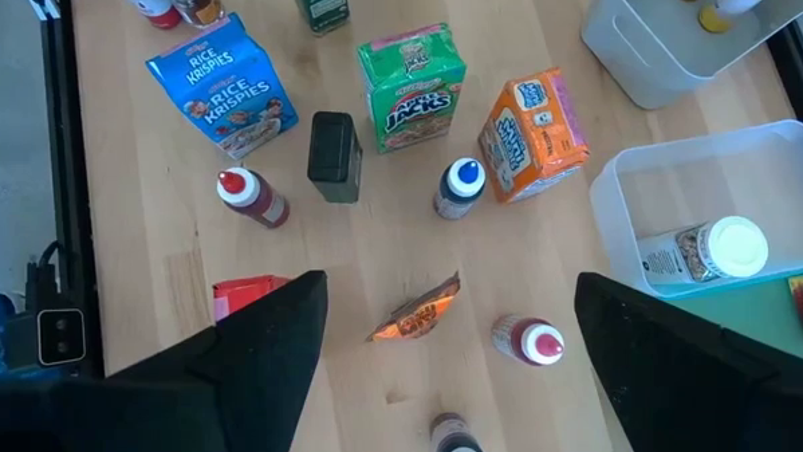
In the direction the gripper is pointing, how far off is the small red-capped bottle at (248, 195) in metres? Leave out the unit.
0.208

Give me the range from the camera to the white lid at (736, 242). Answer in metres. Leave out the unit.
0.312

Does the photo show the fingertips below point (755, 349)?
no

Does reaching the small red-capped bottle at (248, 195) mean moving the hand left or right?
left

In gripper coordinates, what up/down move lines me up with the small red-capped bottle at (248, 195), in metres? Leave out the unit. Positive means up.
-0.041

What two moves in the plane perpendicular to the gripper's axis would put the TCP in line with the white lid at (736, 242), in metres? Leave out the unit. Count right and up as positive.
0.221, -0.071

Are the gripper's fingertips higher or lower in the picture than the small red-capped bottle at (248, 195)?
lower

